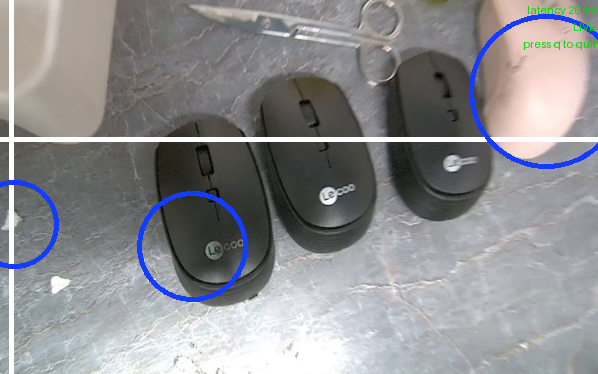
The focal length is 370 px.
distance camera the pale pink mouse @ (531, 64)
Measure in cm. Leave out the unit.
24.2
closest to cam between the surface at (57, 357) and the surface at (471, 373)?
surface at (57, 357)
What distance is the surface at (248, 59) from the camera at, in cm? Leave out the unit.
22.4
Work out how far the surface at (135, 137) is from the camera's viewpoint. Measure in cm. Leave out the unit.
20.3
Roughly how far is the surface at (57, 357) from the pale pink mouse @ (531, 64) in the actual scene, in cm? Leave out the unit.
31.9
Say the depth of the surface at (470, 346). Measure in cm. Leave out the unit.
25.7
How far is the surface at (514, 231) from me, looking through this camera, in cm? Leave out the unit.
27.2
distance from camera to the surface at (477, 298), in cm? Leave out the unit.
26.1
